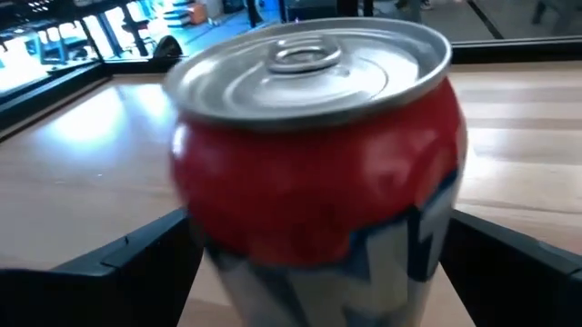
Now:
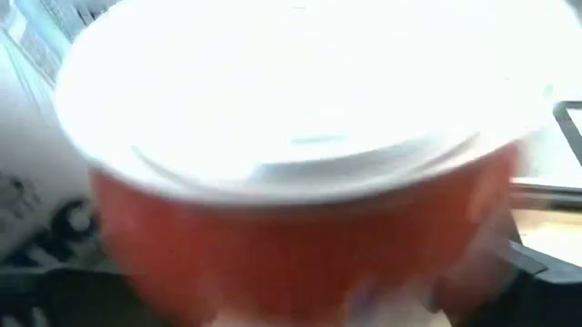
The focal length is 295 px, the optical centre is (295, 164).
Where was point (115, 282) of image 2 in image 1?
on the gripper
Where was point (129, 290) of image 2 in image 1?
on the gripper
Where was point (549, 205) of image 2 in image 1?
[502, 59]
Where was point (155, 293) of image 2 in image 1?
on the gripper
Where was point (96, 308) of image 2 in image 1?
on the gripper
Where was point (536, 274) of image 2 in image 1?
on the gripper
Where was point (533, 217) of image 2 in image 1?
[486, 66]
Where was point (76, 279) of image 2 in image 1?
on the gripper
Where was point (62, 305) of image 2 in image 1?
on the gripper
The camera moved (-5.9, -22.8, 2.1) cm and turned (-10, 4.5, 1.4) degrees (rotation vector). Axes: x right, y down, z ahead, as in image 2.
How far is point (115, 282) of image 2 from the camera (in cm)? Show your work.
Same point in image 1: it moves with the camera, so can't triangulate
Depth by eye ≈ 4.6 cm
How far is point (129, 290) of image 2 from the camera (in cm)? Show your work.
Same point in image 1: it moves with the camera, so can't triangulate
Depth by eye ≈ 4.9 cm
